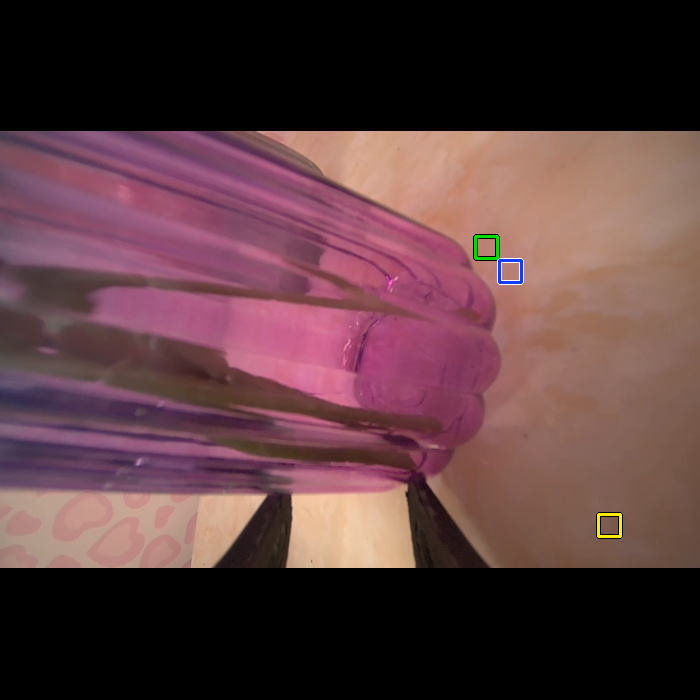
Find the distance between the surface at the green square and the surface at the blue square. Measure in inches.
About 0.6 inches apart.
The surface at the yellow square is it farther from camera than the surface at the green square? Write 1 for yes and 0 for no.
0
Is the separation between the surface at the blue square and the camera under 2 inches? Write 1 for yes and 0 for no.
0
